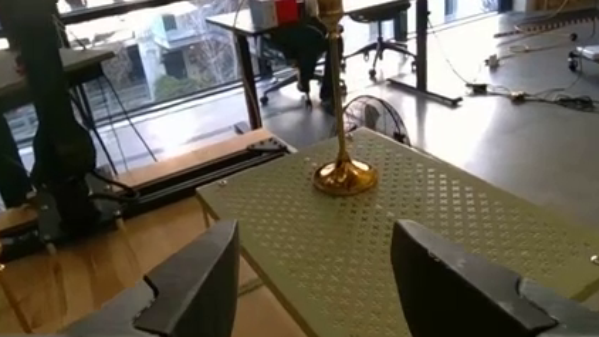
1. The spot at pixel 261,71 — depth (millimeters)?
Around 3811 mm.
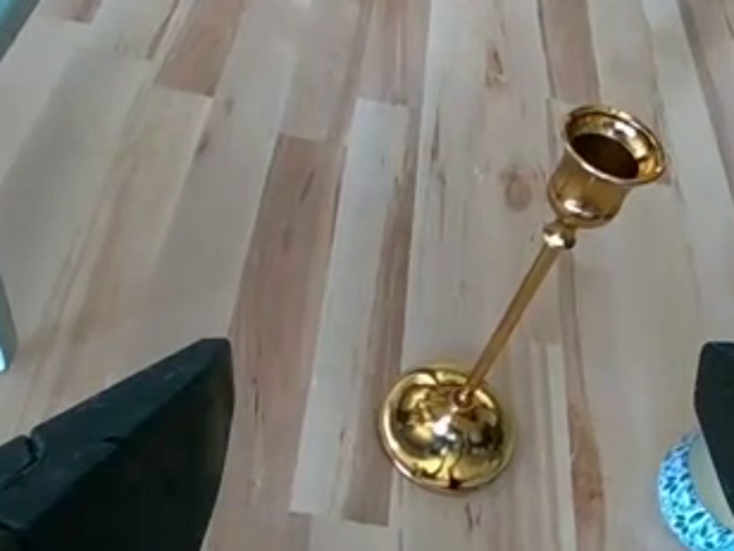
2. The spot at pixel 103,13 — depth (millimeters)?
Around 515 mm.
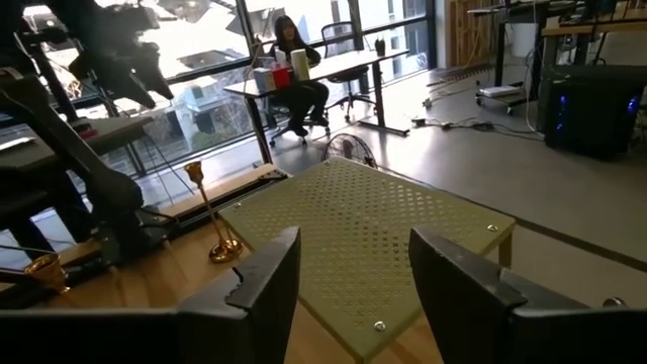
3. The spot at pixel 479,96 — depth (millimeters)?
Around 3720 mm.
